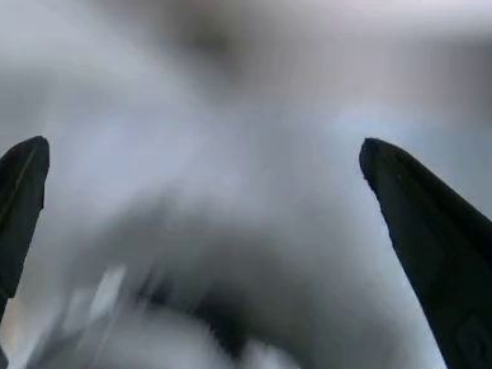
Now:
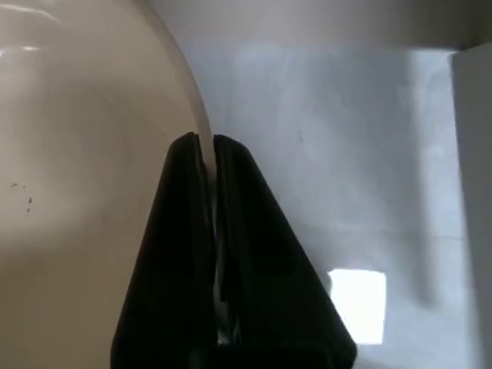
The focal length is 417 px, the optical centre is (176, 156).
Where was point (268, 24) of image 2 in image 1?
[357, 99]
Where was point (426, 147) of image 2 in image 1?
out of view
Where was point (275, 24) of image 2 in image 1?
[364, 100]
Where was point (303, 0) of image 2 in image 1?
[392, 79]
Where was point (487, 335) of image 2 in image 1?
out of view
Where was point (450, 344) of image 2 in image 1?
out of view
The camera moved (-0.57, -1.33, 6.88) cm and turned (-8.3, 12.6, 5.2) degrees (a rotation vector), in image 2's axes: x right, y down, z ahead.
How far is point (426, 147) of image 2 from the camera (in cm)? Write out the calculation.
Match in image 1: out of view, so can't triangulate
Depth ≈ 59.9 cm
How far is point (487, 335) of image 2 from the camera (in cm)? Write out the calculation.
Match in image 1: out of view, so can't triangulate
Depth ≈ 44.0 cm
